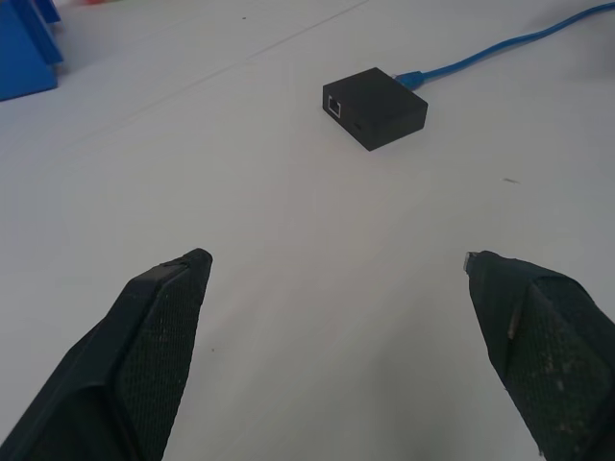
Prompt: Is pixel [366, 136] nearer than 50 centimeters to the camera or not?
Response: Yes.

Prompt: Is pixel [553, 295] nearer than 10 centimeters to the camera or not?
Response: Yes.

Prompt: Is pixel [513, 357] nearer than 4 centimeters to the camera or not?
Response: No.

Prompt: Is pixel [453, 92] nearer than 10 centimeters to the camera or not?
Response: No.

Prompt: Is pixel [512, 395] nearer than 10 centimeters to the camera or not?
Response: Yes.

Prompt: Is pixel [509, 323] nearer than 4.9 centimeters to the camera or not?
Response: No.

